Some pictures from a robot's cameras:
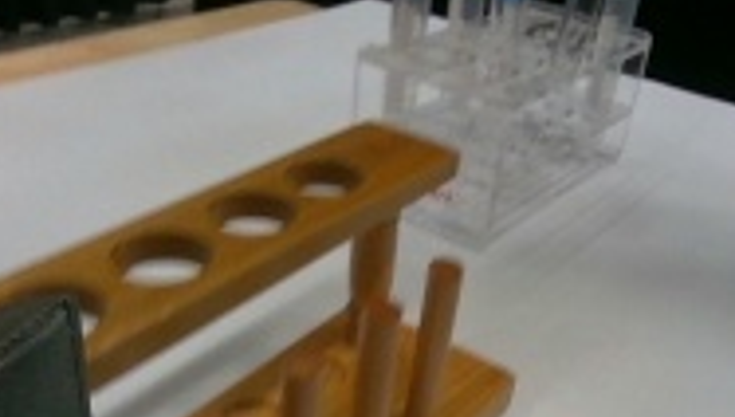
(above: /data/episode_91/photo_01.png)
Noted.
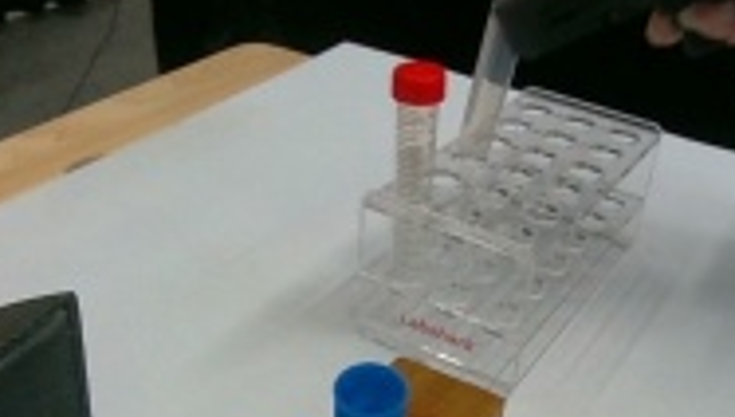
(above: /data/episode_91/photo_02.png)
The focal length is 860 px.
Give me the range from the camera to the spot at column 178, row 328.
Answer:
Roughly 15.5 inches.
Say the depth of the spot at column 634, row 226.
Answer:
Depth: 18.9 inches.
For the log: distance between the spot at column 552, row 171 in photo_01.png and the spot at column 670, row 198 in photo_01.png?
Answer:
Roughly 2.7 inches in a straight line.
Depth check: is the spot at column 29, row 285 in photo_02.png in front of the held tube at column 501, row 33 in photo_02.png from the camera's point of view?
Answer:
nope
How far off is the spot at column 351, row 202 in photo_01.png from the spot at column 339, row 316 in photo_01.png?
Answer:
approx 3.3 inches
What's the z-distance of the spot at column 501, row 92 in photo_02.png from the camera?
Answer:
Approximately 14.8 inches.
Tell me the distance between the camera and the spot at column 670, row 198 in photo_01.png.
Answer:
Roughly 17.8 inches.
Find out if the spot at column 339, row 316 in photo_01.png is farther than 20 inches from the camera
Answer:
nope
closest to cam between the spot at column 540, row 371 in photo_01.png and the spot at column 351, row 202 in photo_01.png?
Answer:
The spot at column 351, row 202 in photo_01.png is nearer.
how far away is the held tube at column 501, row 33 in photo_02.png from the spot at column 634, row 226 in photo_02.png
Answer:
My estimate is 6.8 inches.
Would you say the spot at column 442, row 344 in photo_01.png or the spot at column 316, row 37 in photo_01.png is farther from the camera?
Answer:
I think the spot at column 316, row 37 in photo_01.png.
